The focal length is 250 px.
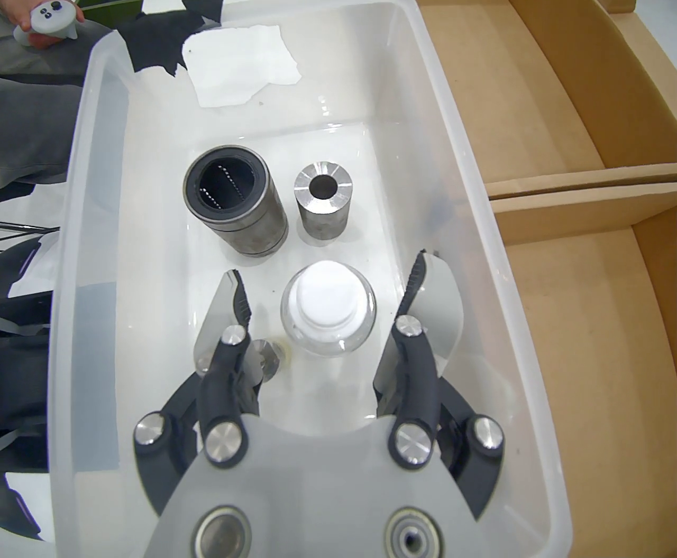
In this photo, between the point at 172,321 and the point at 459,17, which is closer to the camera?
the point at 172,321

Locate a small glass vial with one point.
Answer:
(327, 309)

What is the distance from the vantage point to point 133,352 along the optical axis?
5.81 inches

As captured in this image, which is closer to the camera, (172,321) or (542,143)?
(172,321)

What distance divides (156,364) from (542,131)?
1.259 feet

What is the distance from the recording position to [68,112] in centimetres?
34.2

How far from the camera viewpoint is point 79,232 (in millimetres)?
114

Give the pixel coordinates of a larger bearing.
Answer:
(235, 197)

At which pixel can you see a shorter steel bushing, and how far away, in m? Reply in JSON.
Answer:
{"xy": [322, 208], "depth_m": 0.160}

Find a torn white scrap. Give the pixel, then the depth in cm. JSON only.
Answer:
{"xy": [237, 61], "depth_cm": 16.7}

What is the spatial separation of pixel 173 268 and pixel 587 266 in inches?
13.44

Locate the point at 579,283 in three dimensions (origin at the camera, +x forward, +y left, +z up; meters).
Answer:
(0.192, -0.204, -0.012)

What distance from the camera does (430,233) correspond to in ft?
0.505

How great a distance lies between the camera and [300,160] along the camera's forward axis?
0.226 metres

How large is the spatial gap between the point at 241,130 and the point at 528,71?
11.86 inches

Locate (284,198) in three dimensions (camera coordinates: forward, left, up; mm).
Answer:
(218, 39, 60)

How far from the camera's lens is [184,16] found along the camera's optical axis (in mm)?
138

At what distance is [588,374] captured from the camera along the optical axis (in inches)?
6.94

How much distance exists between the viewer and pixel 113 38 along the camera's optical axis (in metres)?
0.138

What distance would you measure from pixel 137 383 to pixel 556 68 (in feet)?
1.523

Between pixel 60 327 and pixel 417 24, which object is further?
pixel 417 24
